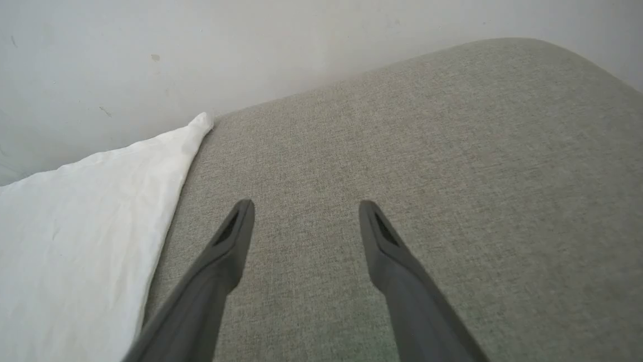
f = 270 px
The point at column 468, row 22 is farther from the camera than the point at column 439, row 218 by 19.4 centimetres.
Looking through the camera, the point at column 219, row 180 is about 21.8 centimetres away.
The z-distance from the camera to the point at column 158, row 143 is 26.8 centimetres.
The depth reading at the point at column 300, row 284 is 15.1 centimetres.
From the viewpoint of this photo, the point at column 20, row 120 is 37.3 centimetres away.
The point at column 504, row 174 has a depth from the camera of 16.7 centimetres.
